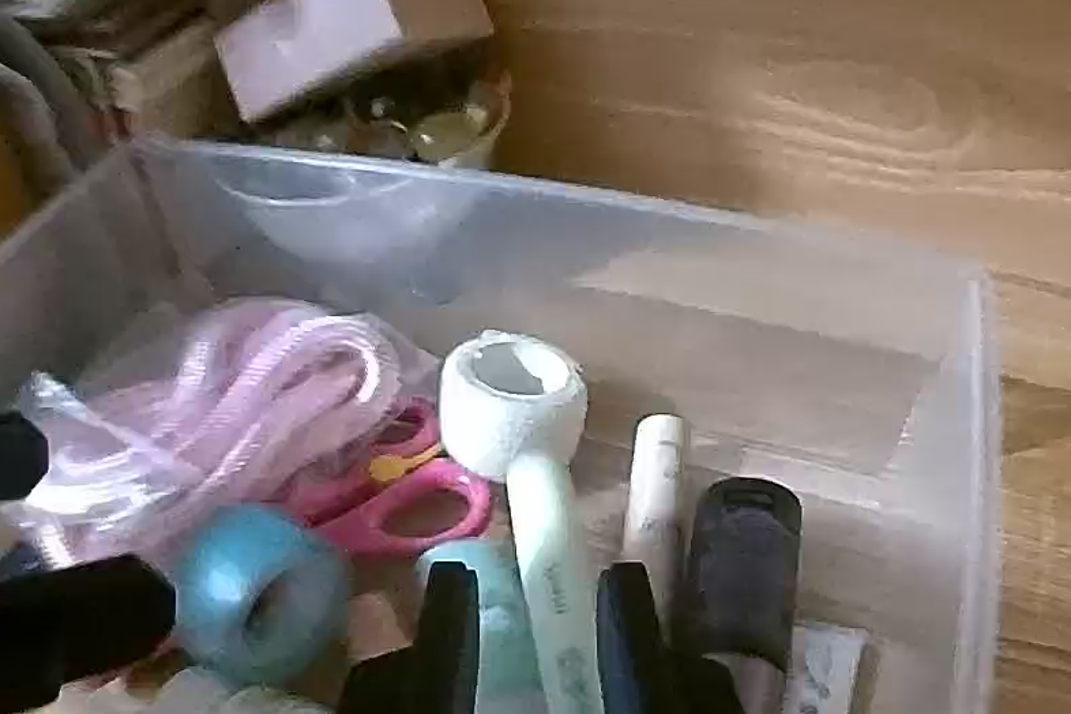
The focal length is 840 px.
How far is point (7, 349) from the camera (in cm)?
21.7
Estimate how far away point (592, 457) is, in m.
0.240
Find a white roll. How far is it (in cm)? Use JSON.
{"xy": [510, 394], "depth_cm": 21.2}
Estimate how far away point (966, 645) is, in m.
0.111
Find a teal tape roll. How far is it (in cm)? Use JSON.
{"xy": [259, 590], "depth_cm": 16.6}
